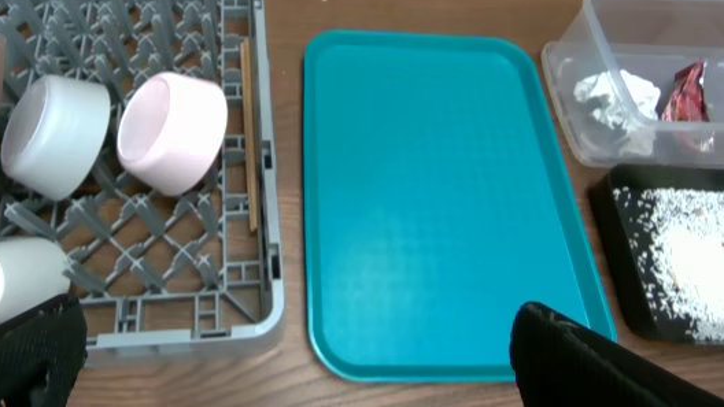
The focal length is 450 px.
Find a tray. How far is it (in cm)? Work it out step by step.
Position in the image: (446, 240)
Opposite edges: (304, 208), (574, 203)
Size in the image = sqrt((574 - 304)^2 + (208 - 203)^2) = 270 px
True size ≈ 30.3 cm
Distance from the camera = focal length * true size / size in the image = 450 * 30.3 / 270 = 50.5 cm
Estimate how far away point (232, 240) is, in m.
0.447
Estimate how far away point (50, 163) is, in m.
0.367
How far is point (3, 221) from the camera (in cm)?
42.5
